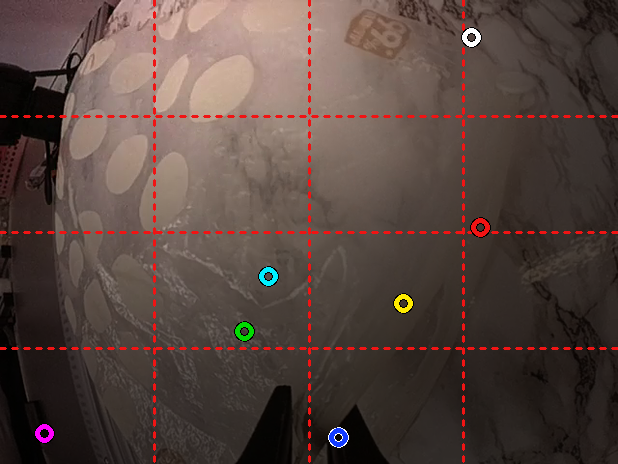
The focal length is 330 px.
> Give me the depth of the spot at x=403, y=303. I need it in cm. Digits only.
12.6
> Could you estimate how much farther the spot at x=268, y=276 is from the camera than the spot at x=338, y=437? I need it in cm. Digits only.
9.2
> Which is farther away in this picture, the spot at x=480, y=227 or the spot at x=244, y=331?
spot at x=244, y=331
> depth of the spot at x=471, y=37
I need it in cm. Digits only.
11.4
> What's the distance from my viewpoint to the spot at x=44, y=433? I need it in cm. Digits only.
39.9
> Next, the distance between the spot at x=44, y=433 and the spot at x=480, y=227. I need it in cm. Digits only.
71.3
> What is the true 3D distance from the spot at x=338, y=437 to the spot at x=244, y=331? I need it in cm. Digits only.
9.9
